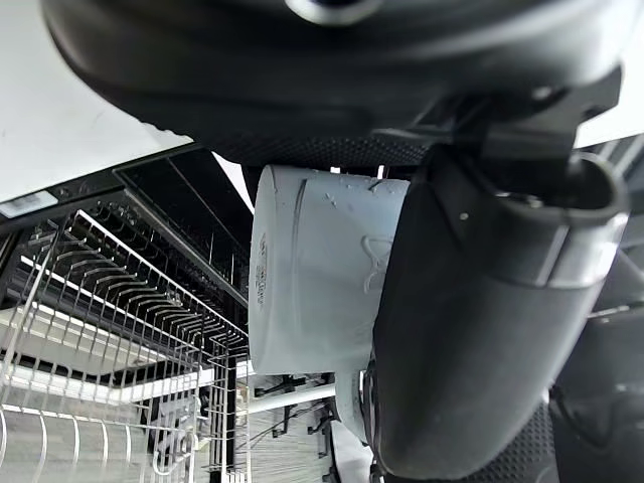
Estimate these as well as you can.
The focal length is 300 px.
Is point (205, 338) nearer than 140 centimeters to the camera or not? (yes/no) yes
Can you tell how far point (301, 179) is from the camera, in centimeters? 8.2 centimeters
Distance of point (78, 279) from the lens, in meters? 0.390 meters
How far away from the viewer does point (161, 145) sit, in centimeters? 24.8 centimeters
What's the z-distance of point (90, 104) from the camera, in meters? 0.212 meters
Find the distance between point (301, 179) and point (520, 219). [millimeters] 57 millimeters
